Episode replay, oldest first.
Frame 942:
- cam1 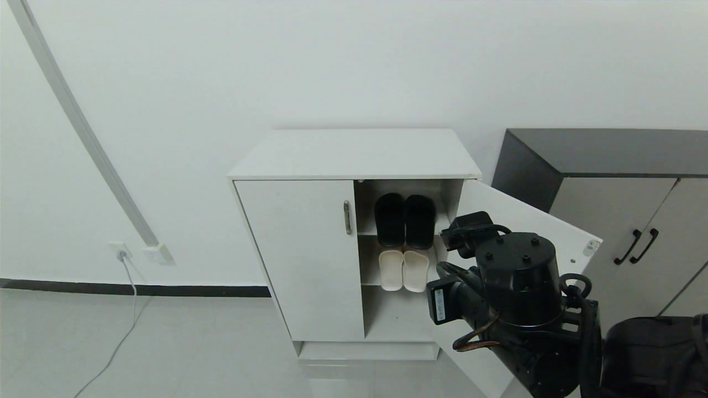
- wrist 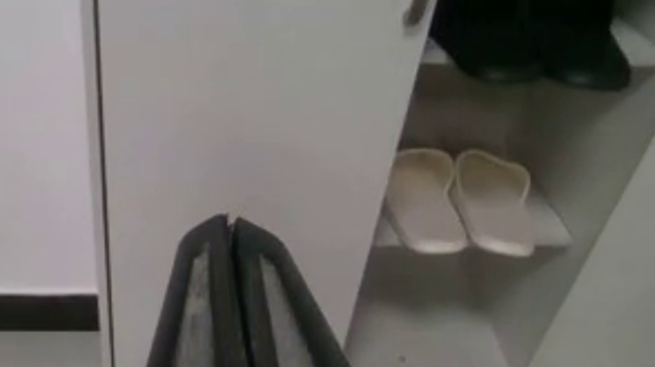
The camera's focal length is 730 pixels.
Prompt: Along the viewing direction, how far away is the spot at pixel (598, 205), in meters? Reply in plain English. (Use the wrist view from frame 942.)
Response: About 0.761 meters.

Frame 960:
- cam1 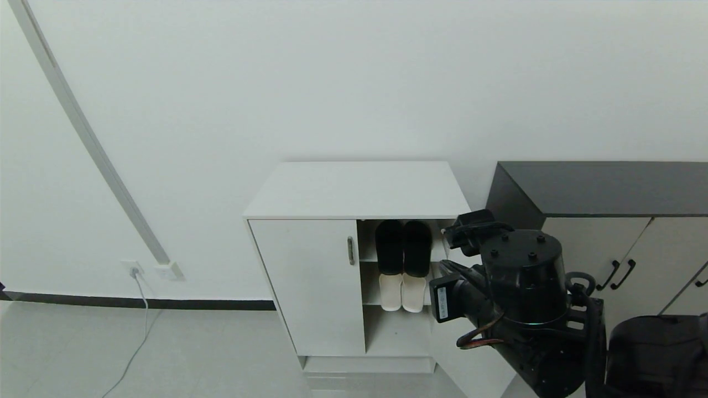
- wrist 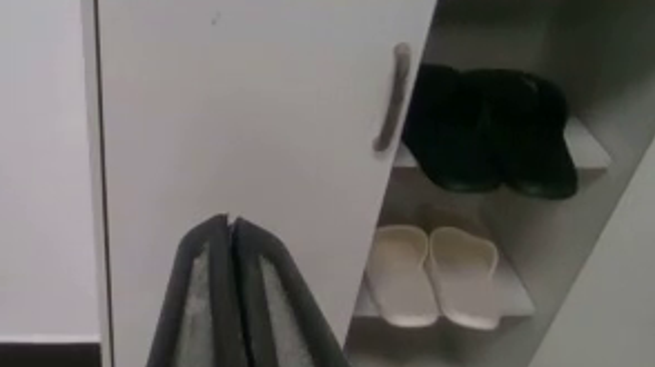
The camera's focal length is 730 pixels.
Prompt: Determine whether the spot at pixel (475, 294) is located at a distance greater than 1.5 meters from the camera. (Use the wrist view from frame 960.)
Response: No

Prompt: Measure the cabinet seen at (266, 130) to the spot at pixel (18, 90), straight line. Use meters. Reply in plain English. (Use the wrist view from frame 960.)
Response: It comes to 0.373 meters.

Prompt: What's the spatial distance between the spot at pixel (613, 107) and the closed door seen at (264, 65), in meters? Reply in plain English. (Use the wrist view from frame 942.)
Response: Estimated: 0.371 meters.

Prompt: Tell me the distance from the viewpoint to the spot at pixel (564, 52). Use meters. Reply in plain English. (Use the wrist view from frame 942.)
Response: About 0.640 meters from the camera.

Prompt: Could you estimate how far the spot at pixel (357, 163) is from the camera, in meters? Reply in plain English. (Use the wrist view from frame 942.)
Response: About 0.608 meters.

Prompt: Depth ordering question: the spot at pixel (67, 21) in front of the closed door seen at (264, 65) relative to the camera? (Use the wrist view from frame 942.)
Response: No

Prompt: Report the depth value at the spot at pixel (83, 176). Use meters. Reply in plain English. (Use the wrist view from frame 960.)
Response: I'd say 0.856 meters.

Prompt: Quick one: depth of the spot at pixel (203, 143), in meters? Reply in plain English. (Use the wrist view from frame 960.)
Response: The depth is 0.557 meters.

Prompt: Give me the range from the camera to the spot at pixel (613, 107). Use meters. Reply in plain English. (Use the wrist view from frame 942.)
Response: Roughly 0.751 meters from the viewpoint.

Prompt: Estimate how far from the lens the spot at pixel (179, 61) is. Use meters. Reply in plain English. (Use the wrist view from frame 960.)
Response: Maybe 0.512 meters.

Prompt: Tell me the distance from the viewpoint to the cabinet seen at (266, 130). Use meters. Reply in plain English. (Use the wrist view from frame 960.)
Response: 0.564 meters or so.

